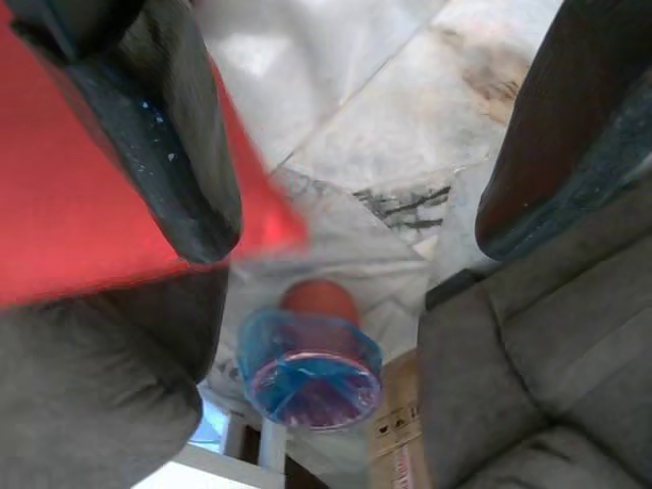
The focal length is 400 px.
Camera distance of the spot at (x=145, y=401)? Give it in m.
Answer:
~0.390 metres.
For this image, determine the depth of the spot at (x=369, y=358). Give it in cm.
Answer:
~82.3 centimetres.
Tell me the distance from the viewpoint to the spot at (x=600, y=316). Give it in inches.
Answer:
~24.1 inches.
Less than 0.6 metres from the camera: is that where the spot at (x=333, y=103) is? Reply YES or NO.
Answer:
NO.
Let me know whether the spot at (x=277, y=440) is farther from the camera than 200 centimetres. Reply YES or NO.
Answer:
NO.
